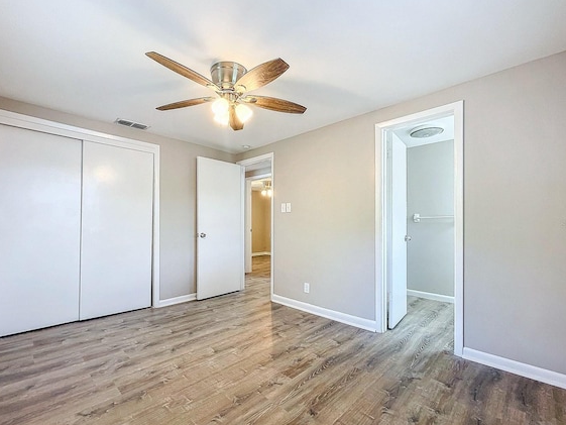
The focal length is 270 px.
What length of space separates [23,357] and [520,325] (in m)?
4.00

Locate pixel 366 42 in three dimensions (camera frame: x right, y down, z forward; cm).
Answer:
(55, -111, 183)

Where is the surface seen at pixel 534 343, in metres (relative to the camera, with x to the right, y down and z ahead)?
(1.83, 0.97, 1.96)

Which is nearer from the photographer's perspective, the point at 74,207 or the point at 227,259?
the point at 74,207

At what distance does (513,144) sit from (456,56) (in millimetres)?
804

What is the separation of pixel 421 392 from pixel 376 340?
2.62 ft

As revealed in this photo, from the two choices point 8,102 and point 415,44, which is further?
point 8,102

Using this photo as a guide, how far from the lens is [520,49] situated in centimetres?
193

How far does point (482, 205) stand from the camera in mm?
2211

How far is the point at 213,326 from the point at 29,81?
281cm

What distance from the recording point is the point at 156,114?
2958 mm

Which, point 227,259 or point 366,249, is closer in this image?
point 366,249

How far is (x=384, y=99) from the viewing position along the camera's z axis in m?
2.65

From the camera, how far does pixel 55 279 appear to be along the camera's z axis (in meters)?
2.79

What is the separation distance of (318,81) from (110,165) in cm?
262

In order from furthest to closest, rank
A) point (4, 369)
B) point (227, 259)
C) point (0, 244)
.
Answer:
1. point (227, 259)
2. point (0, 244)
3. point (4, 369)

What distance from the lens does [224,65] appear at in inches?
77.4

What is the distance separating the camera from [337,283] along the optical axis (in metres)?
3.15

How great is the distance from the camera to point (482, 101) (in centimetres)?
226

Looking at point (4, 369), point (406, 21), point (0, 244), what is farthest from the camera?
point (0, 244)

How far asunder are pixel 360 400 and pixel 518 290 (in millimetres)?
1463

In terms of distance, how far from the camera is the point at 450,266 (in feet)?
13.2

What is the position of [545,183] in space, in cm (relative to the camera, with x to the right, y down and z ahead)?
(188, -20, 197)
